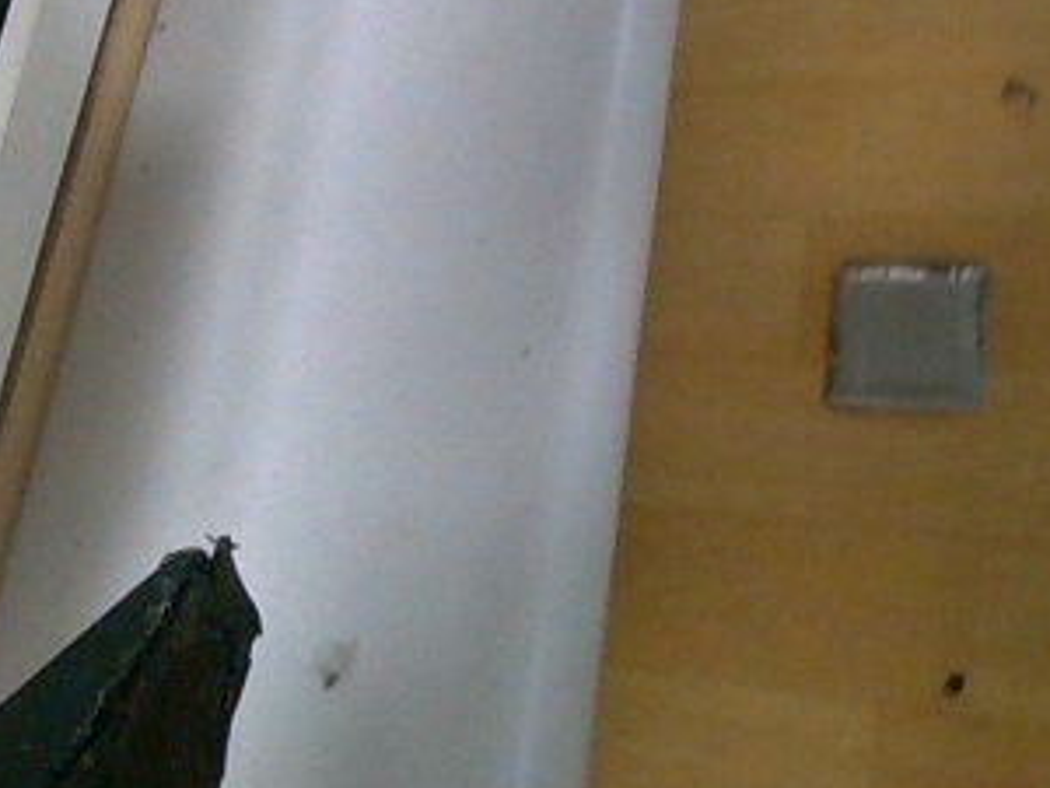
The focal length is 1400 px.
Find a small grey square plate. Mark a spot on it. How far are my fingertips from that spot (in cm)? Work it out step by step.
Where the fingertips would meet: pixel (758, 525), depth ≈ 10.2 cm
Small grey square plate: pixel (911, 316), depth ≈ 105.9 cm
Forward = object depth - fingertip depth = 105.9 - 10.2 = 95.7 cm
Right of the fingertips ≈ 20.0 cm
Down from the fingertips ≈ 4.4 cm
Total distance = sqrt(forward^2 + right^2 + down^2) = sqrt(95.7^2 + 20.0^2 + 4.4^2) = 97.9 cm
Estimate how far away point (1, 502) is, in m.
0.346
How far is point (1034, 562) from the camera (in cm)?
97.2
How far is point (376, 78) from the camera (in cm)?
35.8
